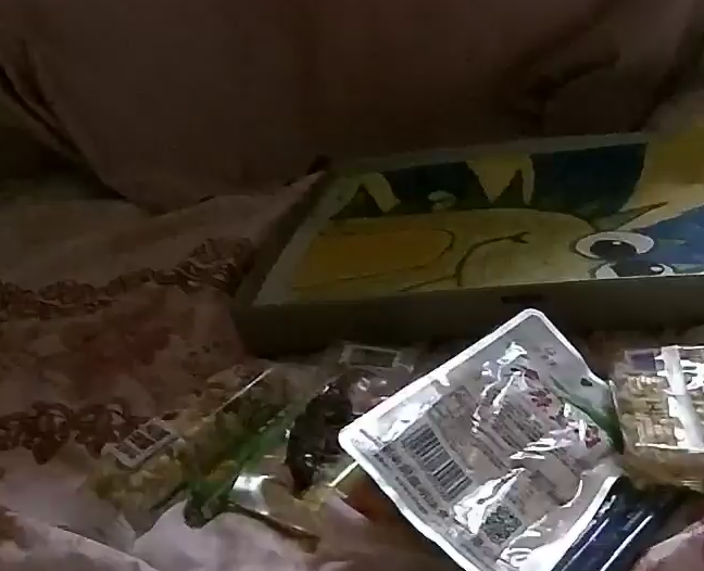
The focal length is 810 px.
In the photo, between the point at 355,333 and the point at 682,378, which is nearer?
the point at 682,378

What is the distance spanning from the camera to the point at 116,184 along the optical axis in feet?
2.711

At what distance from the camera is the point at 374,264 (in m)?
0.601

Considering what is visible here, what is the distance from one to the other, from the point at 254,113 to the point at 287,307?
0.453m

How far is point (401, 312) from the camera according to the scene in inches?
18.96

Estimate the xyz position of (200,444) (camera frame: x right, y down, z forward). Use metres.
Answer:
(-0.078, 0.078, 0.404)

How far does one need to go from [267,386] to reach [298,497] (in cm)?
9.0

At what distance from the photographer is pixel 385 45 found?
863 mm

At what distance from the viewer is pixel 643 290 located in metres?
0.439

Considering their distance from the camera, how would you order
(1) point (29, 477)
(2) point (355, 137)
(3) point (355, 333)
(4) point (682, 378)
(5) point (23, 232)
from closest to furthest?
(4) point (682, 378)
(1) point (29, 477)
(3) point (355, 333)
(5) point (23, 232)
(2) point (355, 137)

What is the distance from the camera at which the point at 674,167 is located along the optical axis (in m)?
0.621

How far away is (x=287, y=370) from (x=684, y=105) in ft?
1.778

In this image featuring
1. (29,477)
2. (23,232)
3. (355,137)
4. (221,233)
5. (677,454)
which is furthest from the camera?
(355,137)

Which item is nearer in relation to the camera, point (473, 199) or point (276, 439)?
point (276, 439)

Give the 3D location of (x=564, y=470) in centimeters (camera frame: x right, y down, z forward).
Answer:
(9.3, 8.0, 34.1)

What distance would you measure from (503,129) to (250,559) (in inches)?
26.30

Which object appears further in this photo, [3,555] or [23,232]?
[23,232]

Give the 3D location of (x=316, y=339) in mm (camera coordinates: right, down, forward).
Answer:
(-22, 33, 506)

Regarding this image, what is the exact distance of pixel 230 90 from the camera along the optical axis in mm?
885

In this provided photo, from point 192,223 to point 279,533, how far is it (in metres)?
0.413

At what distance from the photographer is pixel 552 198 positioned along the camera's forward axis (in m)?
0.643

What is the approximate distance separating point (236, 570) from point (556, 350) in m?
0.193

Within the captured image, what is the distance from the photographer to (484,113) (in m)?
0.893
